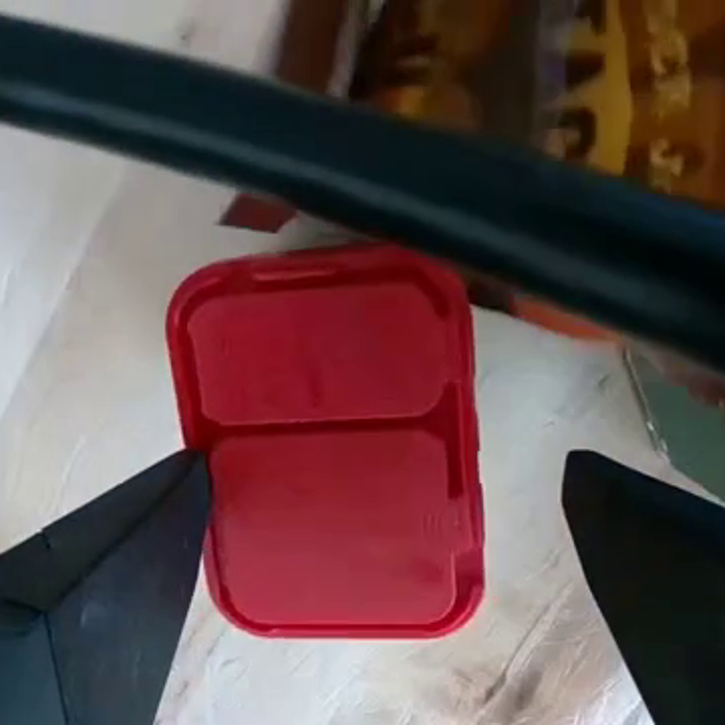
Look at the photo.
Measured left/right from the fingertips, the small red box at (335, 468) sits 9mm left.
From the viewpoint of this photo, the small red box is 108mm away.
